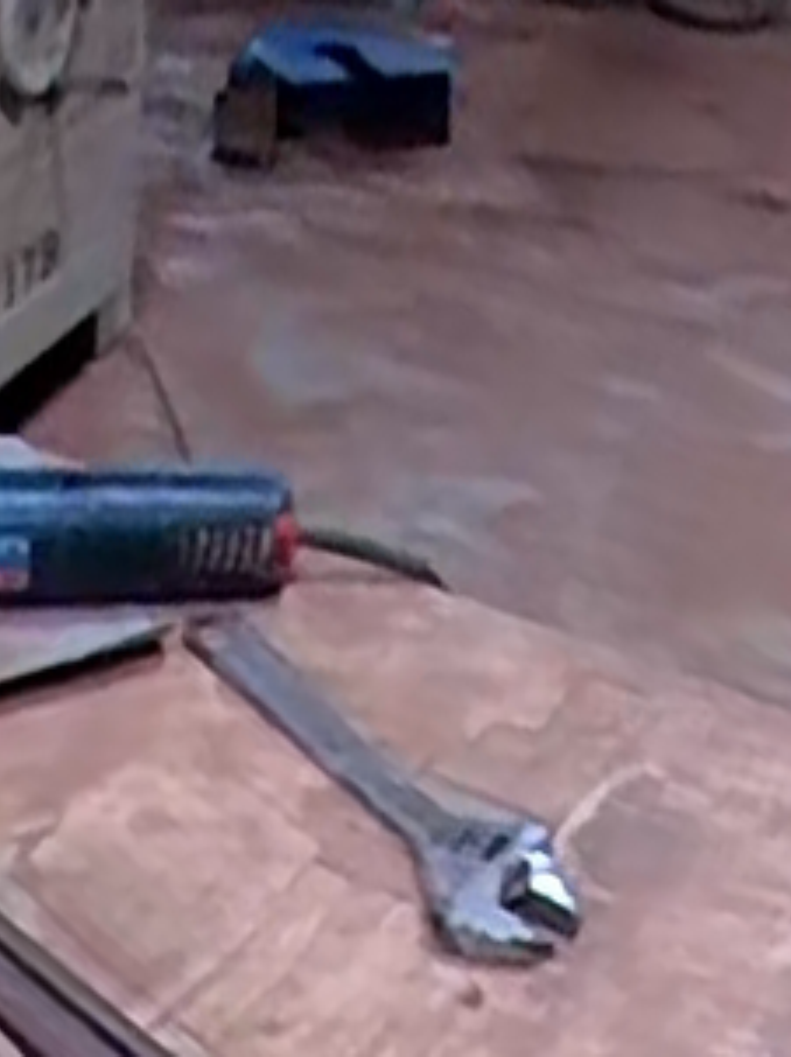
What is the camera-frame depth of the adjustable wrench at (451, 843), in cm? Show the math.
Opposite edges: (234, 613), (535, 962)
Physical span across the line of sight ≈ 18.0 cm
Span in the image = √((535 - 234)² + (962 - 613)²) = 461 px
Focal length ≈ 1990 px
Depth = focal length × physical span / span in the image = 1990 × 18.0 / 461 = 77.7 cm
